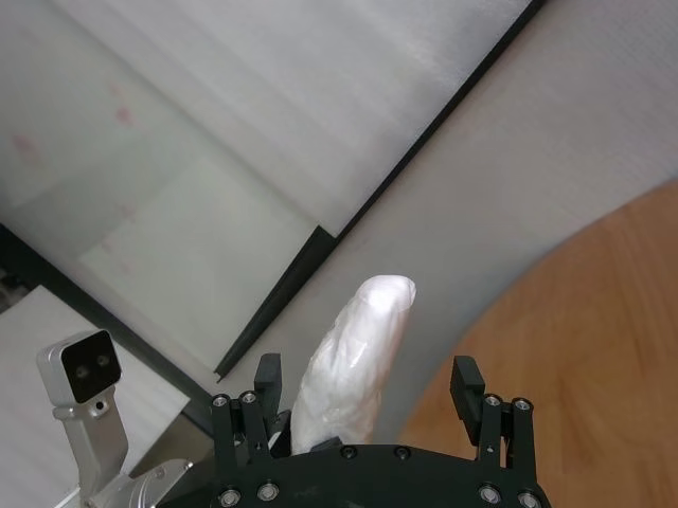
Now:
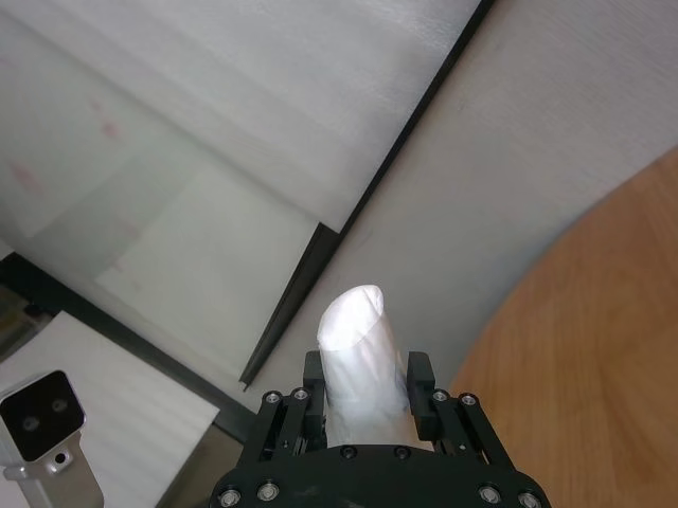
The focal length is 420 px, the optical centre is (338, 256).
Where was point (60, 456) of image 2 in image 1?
[100, 404]
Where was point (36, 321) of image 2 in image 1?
[9, 293]
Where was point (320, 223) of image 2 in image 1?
[318, 226]
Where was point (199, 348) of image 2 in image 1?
[178, 336]
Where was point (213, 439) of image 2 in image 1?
[180, 429]
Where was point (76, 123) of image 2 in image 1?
[90, 103]
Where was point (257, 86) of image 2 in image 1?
[278, 94]
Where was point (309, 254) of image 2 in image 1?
[304, 254]
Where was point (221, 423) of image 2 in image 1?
[191, 414]
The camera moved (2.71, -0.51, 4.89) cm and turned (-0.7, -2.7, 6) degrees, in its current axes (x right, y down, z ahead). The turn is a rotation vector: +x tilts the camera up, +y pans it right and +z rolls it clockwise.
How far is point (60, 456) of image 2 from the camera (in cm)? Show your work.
Same point in image 1: (100, 404)
Lens distortion: small
With the camera's turn undone = (100, 404) rotated by (0.7, 2.7, -6) degrees = (142, 417)
Shift in x = 142 − 60 = 82 px
Pixels from centre = 142 − 338 = -196 px
Depth = (focal length × move right − pixels from centre × move ahead) ÷ shift = (420 × 2.71 − (-196) × 4.89) ÷ 82 = (1138.2 − (-958.44)) ÷ 82 = 2096.64 ÷ 82 = 25.6 cm
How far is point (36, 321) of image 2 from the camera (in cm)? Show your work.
Same point in image 1: (9, 293)
Lens distortion: small
With the camera's turn undone = (9, 293) rotated by (0.7, 2.7, -6) degrees = (45, 319)
Shift in x = 45 − 36 = 9 px, too small to triangulate
Estimated depth ≈ 238.2 cm
